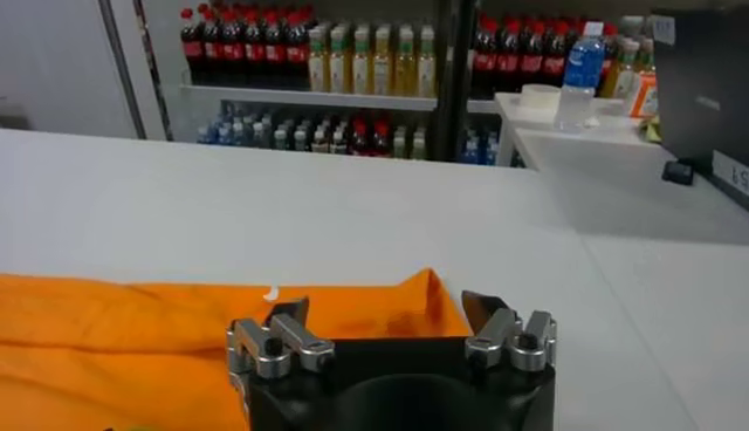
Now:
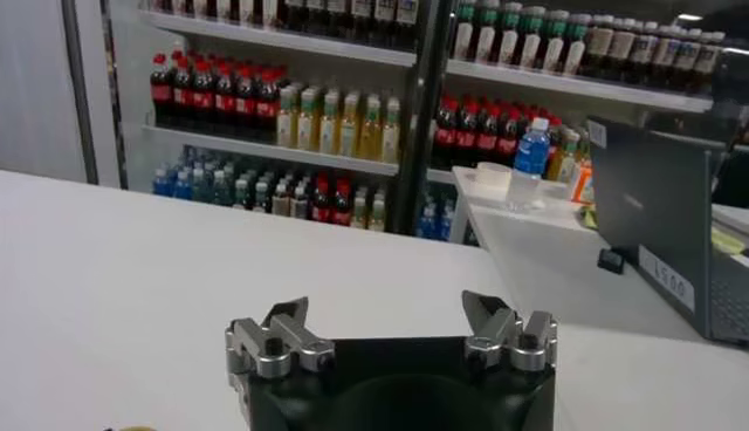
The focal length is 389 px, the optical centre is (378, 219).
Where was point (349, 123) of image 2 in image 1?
[382, 59]
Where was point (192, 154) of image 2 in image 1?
[230, 110]
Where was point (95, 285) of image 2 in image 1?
[157, 227]
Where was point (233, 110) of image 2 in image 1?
[264, 59]
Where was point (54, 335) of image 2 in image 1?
[129, 270]
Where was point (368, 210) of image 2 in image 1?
[408, 149]
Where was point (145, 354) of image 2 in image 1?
[210, 282]
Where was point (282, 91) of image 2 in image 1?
[311, 33]
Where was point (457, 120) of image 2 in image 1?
[497, 42]
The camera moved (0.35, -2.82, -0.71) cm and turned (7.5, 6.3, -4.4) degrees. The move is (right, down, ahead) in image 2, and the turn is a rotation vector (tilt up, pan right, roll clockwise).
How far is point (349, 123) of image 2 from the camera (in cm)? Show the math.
Match in image 1: (382, 59)
Lens distortion: small
Corrected for the turn = (382, 59) rotated by (-7.5, -6.3, 4.4) degrees = (350, 115)
Parallax in y = 115 - 123 = -8 px, too small to triangulate
Depth by eye: about 128.5 cm
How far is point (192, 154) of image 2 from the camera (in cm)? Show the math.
Match in image 1: (230, 110)
Lens distortion: small
Corrected for the turn = (230, 110) rotated by (-7.5, -6.3, 4.4) degrees = (191, 147)
Parallax in y = 147 - 154 = -7 px, too small to triangulate
Depth by eye: about 160.0 cm
